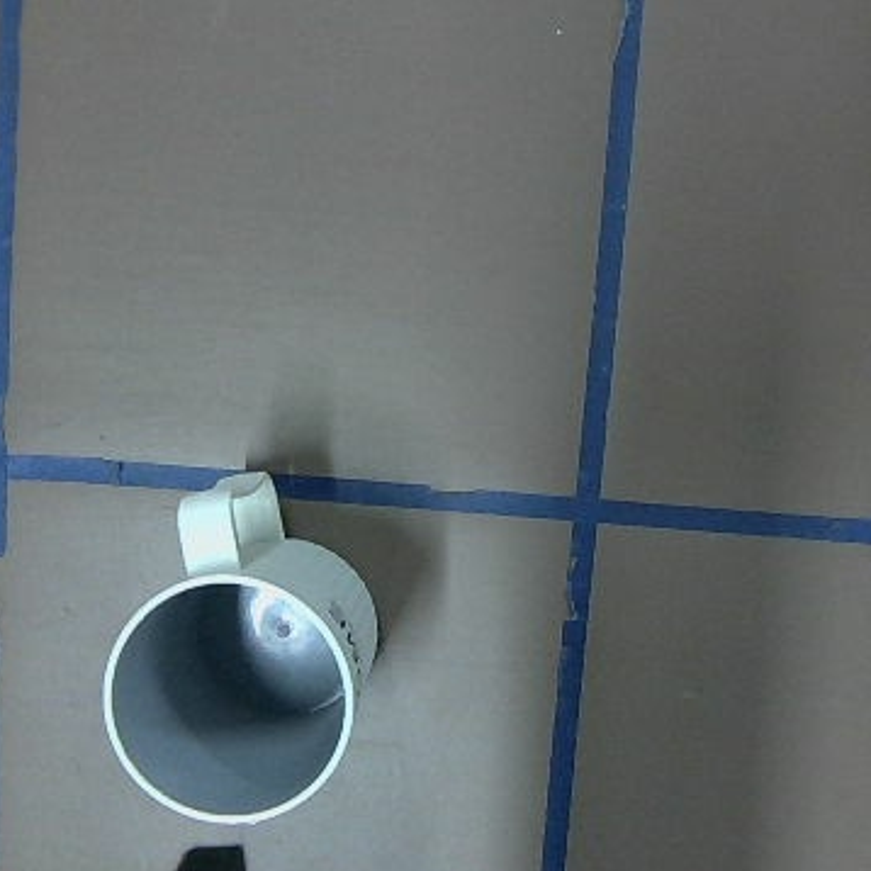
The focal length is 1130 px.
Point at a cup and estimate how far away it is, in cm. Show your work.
Location: (237, 672)
Endpoints: (175, 811), (303, 540)
Size in pixels = sqrt((303 - 175)**2 + (811 - 540)**2) = 300 px
Actual size ~ 11.4 cm
Depth = focal length * actual size / size in pixels = 1130 * 11.4 / 300 = 42.9 cm
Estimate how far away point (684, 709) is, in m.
0.469
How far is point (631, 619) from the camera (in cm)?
46.5
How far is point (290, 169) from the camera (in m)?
0.445
